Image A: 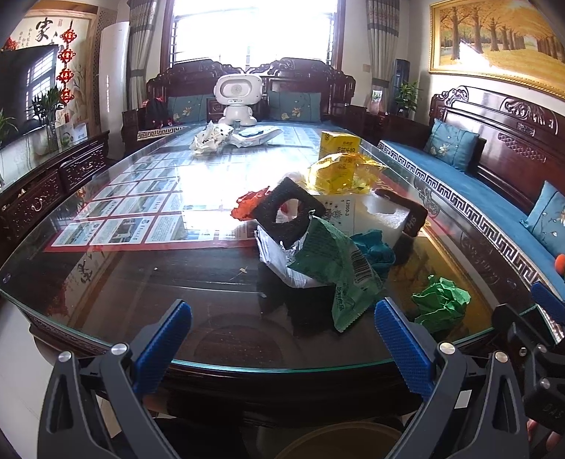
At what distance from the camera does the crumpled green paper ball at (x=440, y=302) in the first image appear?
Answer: 168 mm
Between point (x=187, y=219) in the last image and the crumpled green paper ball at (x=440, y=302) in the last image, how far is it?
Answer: 332 mm
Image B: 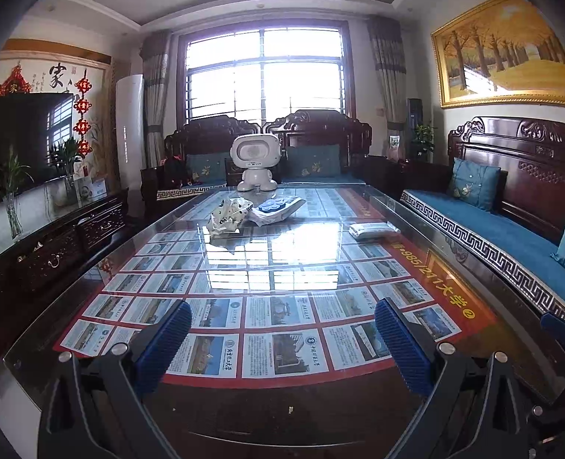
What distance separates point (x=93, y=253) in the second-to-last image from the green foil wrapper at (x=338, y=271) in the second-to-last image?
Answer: 311 mm
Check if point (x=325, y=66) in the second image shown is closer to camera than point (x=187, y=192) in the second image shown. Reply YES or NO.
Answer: NO
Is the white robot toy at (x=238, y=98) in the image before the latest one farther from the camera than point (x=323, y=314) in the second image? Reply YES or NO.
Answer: YES
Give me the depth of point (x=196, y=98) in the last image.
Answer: 2198 mm
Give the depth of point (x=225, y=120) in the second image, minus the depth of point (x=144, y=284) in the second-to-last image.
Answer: 1912 mm
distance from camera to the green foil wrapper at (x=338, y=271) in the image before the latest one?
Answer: 187 mm
